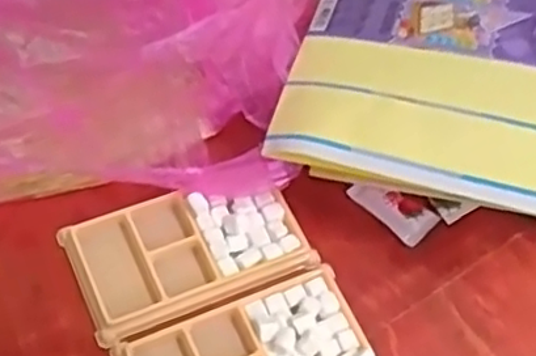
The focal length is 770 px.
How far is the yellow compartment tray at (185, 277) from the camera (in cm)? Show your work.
Edge pixels: (81, 290), (288, 206)
Physical size ≈ 13.5 cm
Size in pixels = √((288 - 81)² + (290 - 206)²) = 223 px
Depth = focal length × physical size / size in pixels = 770 × 13.5 / 223 = 46.6 cm
